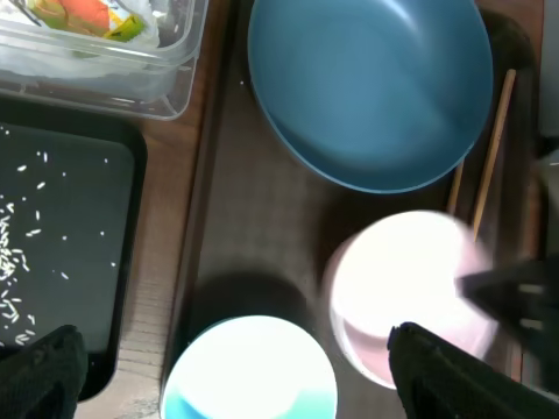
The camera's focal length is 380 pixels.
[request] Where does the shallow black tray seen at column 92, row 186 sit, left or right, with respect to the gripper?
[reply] Left, no doubt.
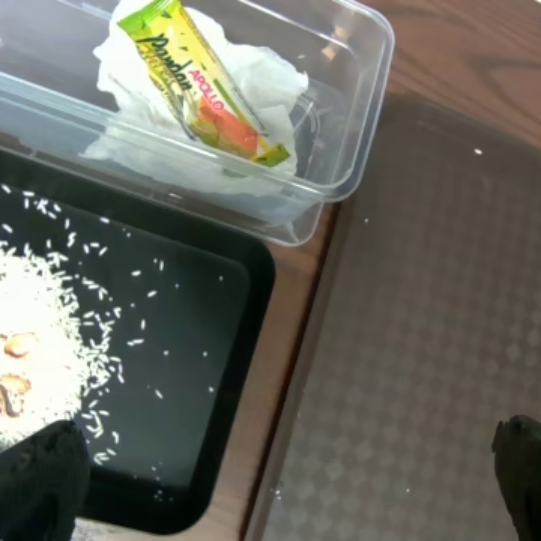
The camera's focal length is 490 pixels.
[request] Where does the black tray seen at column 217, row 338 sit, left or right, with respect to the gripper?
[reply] Left, no doubt.
